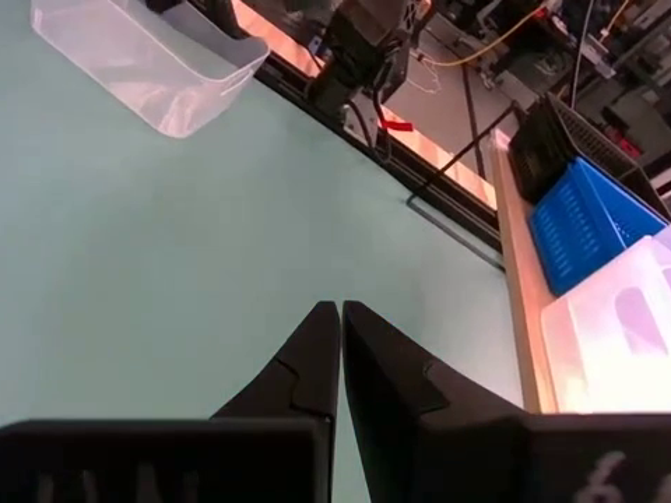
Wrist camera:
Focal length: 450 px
Prompt: Under 2000 mm from the camera, the surface at (485, 213)?
Response: yes

Prompt: quick check: the surface at (558, 324) or the surface at (622, 105) closer to cam?
Response: the surface at (558, 324)

Prompt: Any idea how far the surface at (519, 28) is from the surface at (485, 213)?
Response: about 4231 mm

Prompt: the depth at the surface at (3, 35)?
Response: about 371 mm

Prompt: Please report the distance between the lens and the surface at (529, 80).
Response: about 4265 mm

Prompt: Need depth of the surface at (617, 363) from the camera.
Response: about 264 mm

Prompt: If you measured straight from the surface at (558, 324) to the surface at (3, 35) with a ruler, what would you get?
Response: about 498 mm

